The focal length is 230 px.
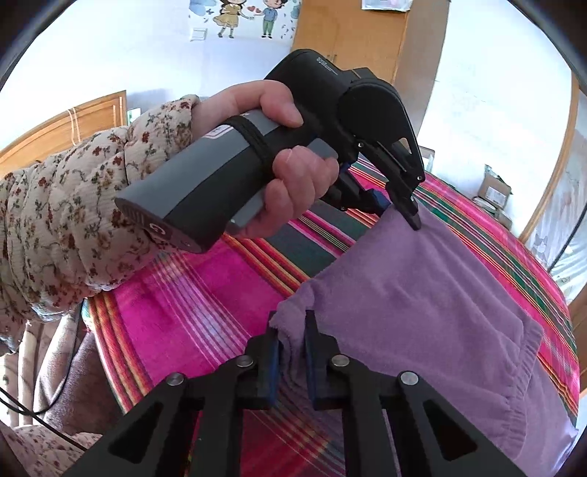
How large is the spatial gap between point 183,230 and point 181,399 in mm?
56

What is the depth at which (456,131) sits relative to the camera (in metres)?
0.98

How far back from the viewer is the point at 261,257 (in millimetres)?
188

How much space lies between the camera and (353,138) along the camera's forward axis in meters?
0.13

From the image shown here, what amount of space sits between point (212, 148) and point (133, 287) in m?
0.13

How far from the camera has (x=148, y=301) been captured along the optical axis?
0.14 metres

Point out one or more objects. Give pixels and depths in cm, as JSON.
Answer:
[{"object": "purple fleece garment", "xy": [422, 301], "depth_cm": 14.1}]

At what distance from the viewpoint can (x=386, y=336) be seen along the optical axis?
123 mm

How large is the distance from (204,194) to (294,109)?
2.64 inches

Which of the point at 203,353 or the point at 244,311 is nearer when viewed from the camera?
the point at 203,353

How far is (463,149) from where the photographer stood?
3.282 feet

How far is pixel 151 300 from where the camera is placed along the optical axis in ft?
0.46

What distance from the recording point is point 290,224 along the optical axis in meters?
0.23

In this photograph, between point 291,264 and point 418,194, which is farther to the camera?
point 418,194

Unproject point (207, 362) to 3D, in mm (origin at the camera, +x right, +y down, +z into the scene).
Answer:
(-50, 62, 118)

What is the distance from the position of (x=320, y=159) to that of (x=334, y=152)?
0.02 meters

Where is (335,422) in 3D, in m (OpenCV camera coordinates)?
(0.023, 0.087, 0.094)

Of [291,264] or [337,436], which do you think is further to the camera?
[291,264]
